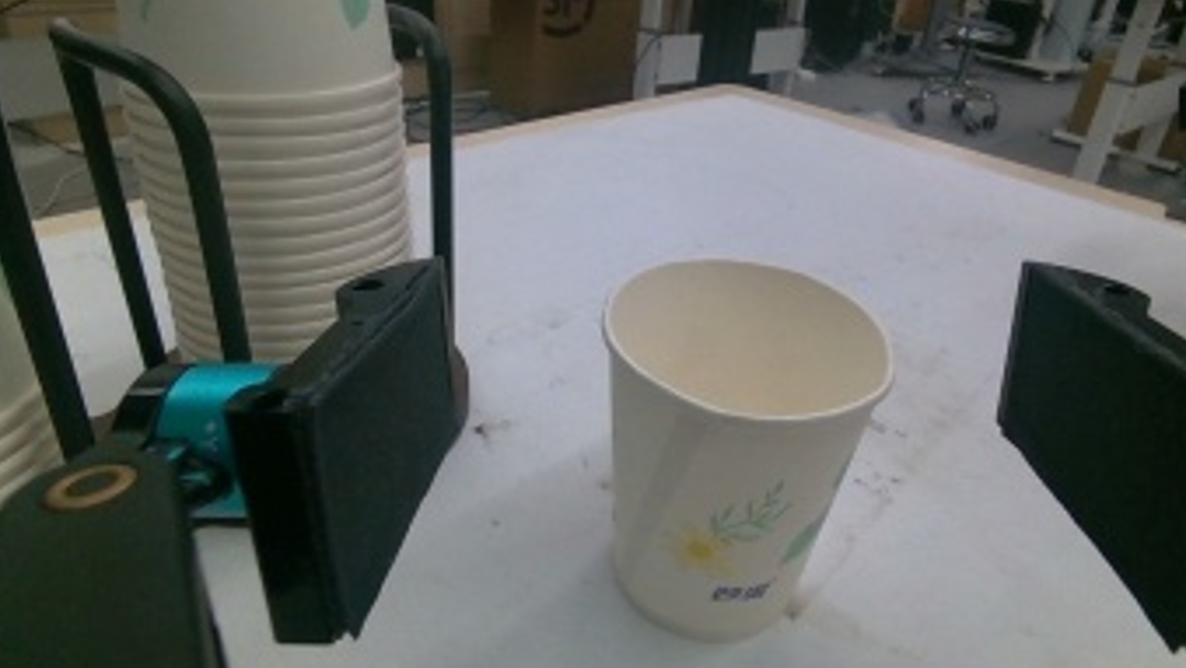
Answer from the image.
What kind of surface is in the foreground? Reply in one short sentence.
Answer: It is a white tabletop with some dark smudges and a light tan edge.
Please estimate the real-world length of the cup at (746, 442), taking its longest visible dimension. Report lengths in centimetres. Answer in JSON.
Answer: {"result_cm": 9.7}
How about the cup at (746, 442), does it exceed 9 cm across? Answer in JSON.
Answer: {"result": false}
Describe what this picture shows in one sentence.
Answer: A white paper cup with a floral print stands between the black jaws of a gripper, with a stack of paper cups in a dark wire holder to the left.
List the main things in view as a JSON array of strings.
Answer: ["paper cup", "stack of paper cups", "dark wire cup holder", "black gripper jaws", "white table", "cardboard box", "wheeled stool"]
